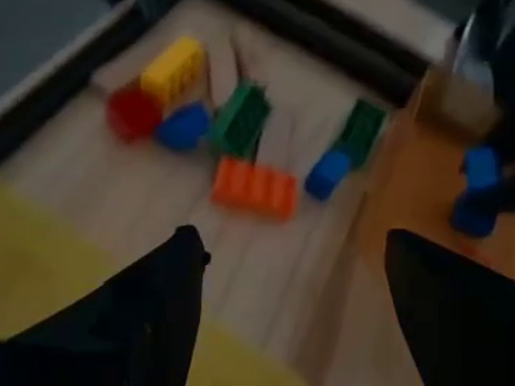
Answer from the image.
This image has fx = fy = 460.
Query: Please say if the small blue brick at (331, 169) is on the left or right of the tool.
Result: right
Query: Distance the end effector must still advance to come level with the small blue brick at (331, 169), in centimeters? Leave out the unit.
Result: 25.1
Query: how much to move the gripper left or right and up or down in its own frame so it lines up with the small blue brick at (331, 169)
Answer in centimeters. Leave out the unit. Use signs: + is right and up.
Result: [4.6, -6.8]
